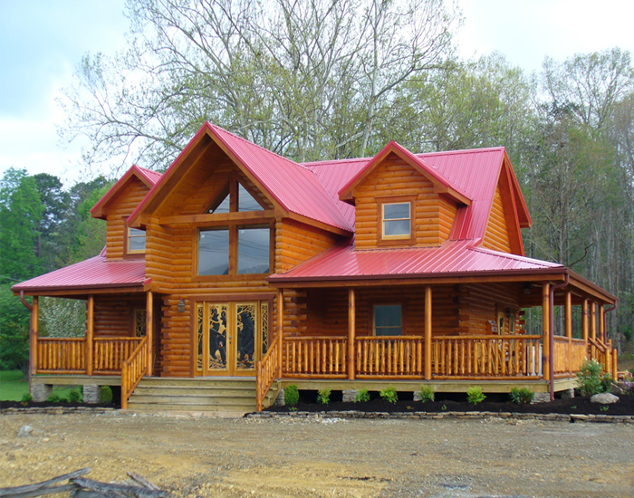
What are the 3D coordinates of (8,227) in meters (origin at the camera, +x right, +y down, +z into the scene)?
(-25.56, -1.76, 62.88)

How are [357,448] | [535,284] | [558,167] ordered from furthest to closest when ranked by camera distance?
[558,167], [535,284], [357,448]

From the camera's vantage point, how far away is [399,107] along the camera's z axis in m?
35.6

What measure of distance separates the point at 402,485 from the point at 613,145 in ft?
120

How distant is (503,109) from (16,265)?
136 feet

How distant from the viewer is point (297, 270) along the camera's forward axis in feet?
61.0

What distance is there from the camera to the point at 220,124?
34.0 m

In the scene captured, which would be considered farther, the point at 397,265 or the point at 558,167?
the point at 558,167

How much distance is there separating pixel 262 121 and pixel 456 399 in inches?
733

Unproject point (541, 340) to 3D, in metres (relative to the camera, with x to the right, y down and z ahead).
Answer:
(5.08, 2.08, 17.19)

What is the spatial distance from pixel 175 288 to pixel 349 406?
6.63 m

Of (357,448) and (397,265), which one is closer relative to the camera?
(357,448)

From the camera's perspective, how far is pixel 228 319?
2011 centimetres

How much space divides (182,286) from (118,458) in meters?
9.76

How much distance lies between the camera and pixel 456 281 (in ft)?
54.7

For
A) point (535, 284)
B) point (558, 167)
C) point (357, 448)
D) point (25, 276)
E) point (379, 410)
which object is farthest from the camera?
point (25, 276)

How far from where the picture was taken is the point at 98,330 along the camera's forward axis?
2344cm

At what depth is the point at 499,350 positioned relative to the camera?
16828 mm

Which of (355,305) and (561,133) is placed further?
(561,133)

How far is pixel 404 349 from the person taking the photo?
18.3 m

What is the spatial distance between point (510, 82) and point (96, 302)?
90.8 ft

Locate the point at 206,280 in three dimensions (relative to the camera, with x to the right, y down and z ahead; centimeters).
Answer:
(-299, 84, 2042)

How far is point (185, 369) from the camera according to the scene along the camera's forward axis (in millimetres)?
20391
